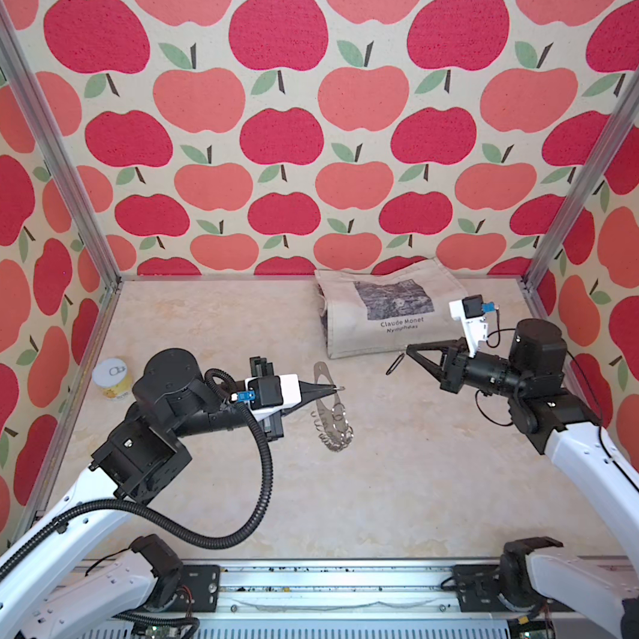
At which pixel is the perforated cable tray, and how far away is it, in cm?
(357, 633), 71.4 cm
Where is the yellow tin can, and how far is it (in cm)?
(112, 376), 97.2 cm
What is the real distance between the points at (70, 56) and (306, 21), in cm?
46.1
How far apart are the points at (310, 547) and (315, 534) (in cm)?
2.3
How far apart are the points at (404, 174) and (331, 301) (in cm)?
35.2
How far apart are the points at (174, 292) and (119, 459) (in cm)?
78.6
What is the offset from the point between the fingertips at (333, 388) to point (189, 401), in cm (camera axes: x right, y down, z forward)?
-16.2, 0.0, -8.5
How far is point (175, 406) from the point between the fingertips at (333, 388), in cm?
19.6
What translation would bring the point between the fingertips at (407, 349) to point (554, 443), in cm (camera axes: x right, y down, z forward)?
13.6, 10.5, -19.3
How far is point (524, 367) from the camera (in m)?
0.619
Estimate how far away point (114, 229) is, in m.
1.163
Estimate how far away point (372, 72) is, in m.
0.882
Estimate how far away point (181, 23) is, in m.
0.821
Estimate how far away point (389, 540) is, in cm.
80.3
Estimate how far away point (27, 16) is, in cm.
79.8
